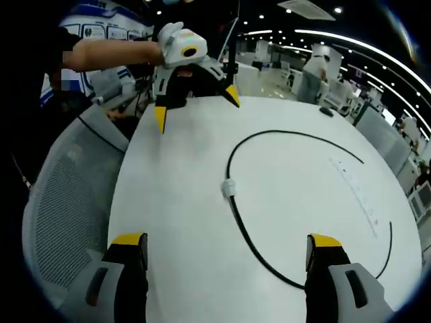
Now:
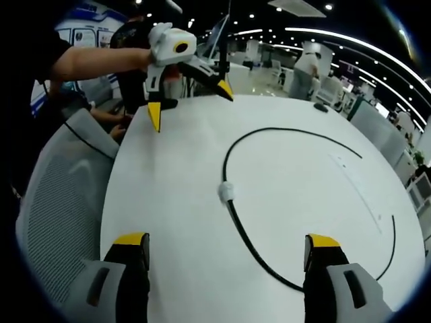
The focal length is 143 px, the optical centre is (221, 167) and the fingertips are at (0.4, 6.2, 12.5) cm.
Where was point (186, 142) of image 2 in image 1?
[193, 141]
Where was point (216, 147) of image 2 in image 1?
[221, 145]
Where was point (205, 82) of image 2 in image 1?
[214, 85]
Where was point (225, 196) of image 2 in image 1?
[227, 193]
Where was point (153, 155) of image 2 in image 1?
[159, 154]
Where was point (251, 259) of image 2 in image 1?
[250, 255]
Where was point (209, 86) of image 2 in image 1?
[218, 90]
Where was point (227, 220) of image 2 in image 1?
[228, 216]
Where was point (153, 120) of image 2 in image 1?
[159, 123]
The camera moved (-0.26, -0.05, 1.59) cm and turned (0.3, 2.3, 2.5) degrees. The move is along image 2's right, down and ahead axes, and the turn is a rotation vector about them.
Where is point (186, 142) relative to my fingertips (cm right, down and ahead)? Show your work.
In image 1: (193, 141)
Lens distortion: small
With the camera's turn undone = (193, 141) rotated by (-0.3, -2.3, -2.5) degrees = (186, 143)
Parallax in y = 143 - 142 = 1 px, too small to triangulate
Depth ≈ 32.9 cm
Right of the camera = (x - centre x) × depth / focal length = (186 - 221) × 32.9 / 143 = -8.1 cm
Down from the camera = (y - centre y) × depth / focal length = (142 - 167) × 32.9 / 143 = -5.8 cm
From the fingertips = (right, down, depth) - fingertips = (-8.1, -5.8, 32.9) - (0.4, 6.2, 12.5) = (-8.5, -12.0, 20.4) cm
If I closed now, would that point be between the fingertips? no
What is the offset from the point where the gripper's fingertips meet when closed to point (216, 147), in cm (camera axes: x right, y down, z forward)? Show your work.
In image 1: (221, 145)
Lens distortion: small
With the camera's turn undone = (221, 145) rotated by (-0.3, -2.3, -2.5) degrees = (214, 146)
Parallax in x = 214 - 216 = -2 px, too small to triangulate
Depth ≈ 32.3 cm
Right of the camera ≈ -1.0 cm
Down from the camera ≈ -4.7 cm
From the fingertips = (right, down, depth) - fingertips = (-1.0, -4.7, 32.3) - (0.4, 6.2, 12.5) = (-1.4, -10.9, 19.8) cm
If I closed now, would that point be between the fingertips? no
